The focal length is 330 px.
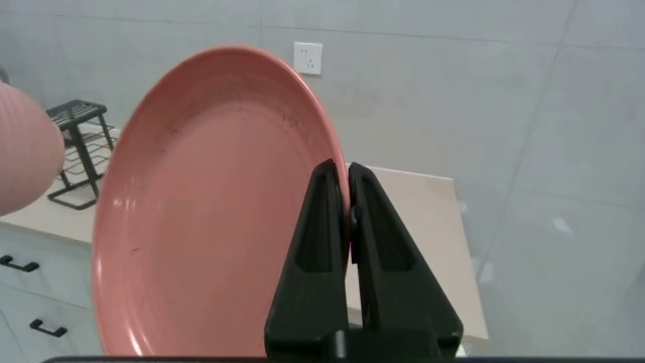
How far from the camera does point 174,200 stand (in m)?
0.179

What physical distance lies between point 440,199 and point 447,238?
0.164m

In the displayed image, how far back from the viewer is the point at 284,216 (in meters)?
0.144

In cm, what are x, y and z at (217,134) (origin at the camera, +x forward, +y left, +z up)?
(16.9, 5.2, 2.5)

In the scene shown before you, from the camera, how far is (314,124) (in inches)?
5.19

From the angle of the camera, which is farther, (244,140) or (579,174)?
(579,174)

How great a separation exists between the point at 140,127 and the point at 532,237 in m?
1.147

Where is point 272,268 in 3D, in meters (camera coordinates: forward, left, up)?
(0.143, 0.020, -0.038)

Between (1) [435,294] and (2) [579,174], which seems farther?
(2) [579,174]

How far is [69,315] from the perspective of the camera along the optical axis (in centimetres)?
83.0

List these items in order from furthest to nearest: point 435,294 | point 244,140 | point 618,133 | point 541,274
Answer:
1. point 541,274
2. point 618,133
3. point 244,140
4. point 435,294

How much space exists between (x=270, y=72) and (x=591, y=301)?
138.1 cm

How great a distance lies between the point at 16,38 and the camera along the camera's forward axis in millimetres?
1143

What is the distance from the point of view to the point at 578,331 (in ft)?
3.712

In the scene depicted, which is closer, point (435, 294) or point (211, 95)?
point (435, 294)

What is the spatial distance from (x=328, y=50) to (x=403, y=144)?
0.344 meters

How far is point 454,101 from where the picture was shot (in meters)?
0.869

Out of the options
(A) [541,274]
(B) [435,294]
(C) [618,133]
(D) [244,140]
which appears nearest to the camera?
(B) [435,294]

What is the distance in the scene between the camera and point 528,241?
3.336 feet

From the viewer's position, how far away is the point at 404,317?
0.219 feet

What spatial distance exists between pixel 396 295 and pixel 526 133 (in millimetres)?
972

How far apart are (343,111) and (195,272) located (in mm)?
843

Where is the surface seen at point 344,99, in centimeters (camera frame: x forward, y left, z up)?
(94.1, -7.5, 24.2)
